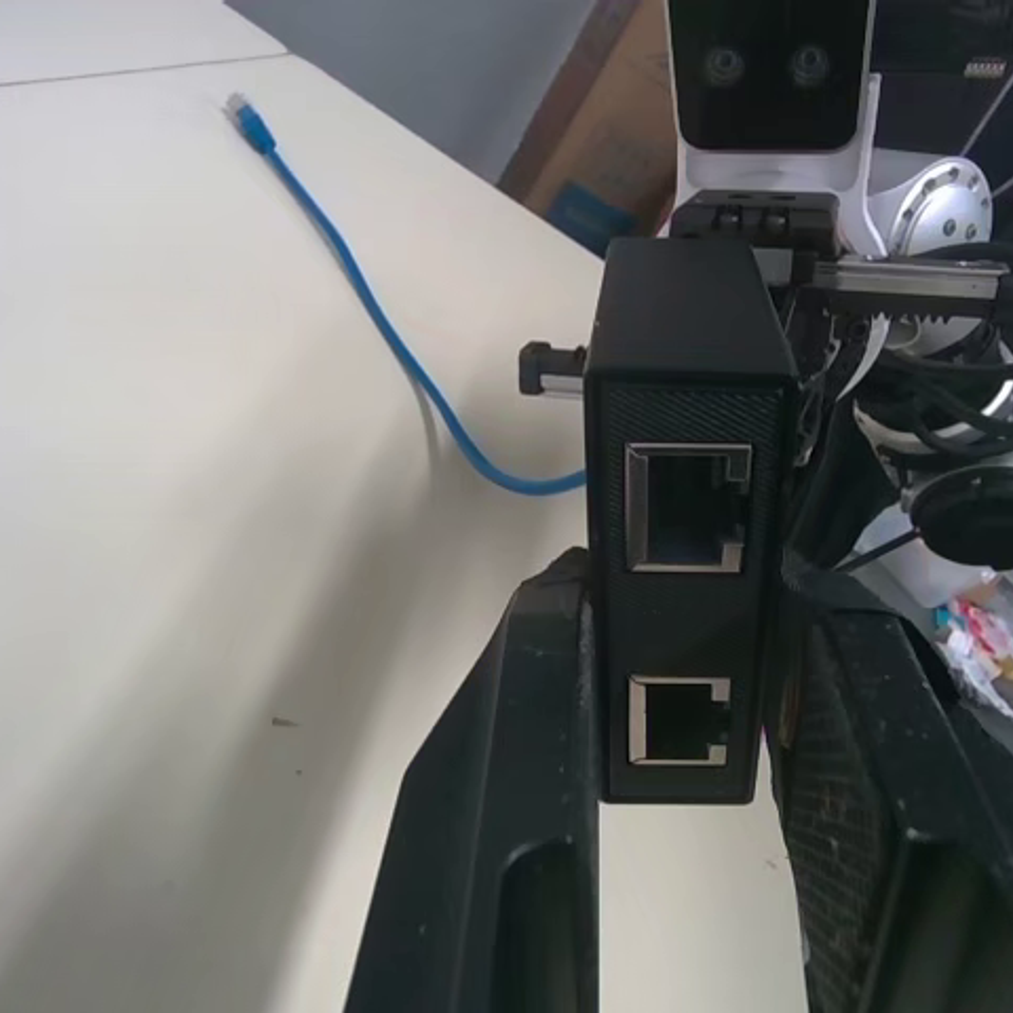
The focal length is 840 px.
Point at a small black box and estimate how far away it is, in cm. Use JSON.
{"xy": [691, 378], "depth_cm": 7.9}
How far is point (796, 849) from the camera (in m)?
0.078
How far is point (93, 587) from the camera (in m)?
0.215
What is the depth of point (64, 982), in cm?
15.7
